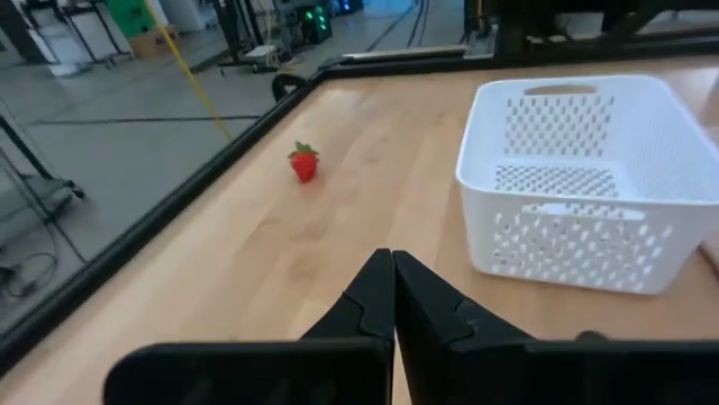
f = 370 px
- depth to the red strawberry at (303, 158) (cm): 41.7
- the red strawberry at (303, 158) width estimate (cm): 3.5
